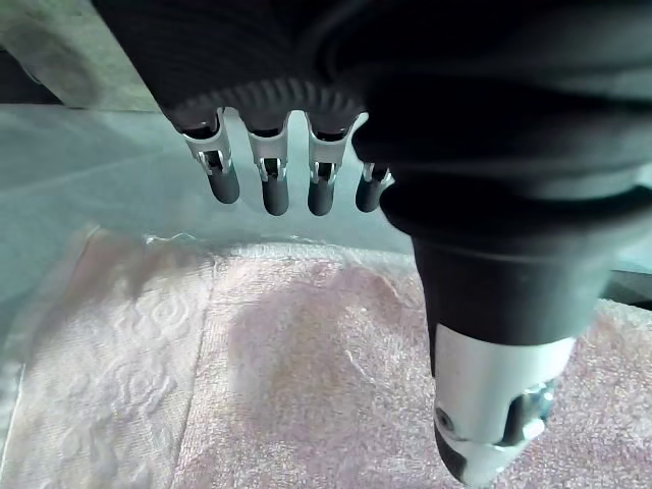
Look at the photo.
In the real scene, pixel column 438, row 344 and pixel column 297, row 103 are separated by 0.067 metres, point to point.
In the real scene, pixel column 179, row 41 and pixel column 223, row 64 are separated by 0.009 metres, point to point.
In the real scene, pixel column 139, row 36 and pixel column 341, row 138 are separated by 0.083 metres, point to point.
